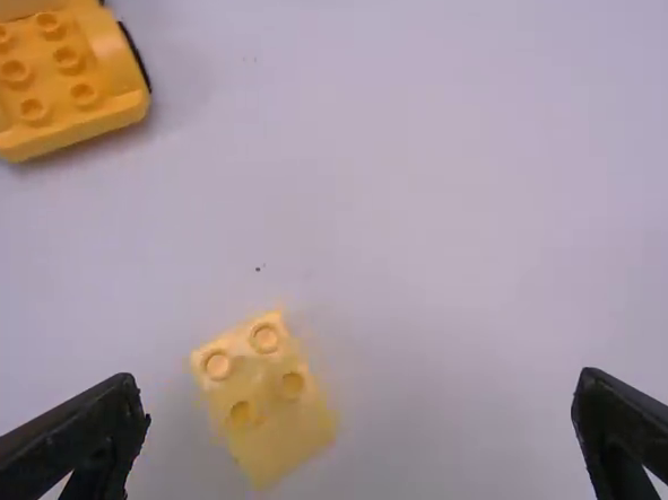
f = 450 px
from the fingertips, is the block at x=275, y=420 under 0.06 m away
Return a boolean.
true
